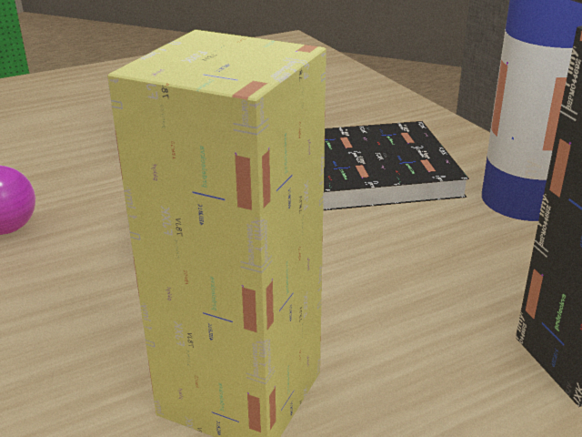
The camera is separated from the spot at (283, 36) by 1.07 m.
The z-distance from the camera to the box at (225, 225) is 0.33 m.
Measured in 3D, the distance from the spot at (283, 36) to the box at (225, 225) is 0.78 m.
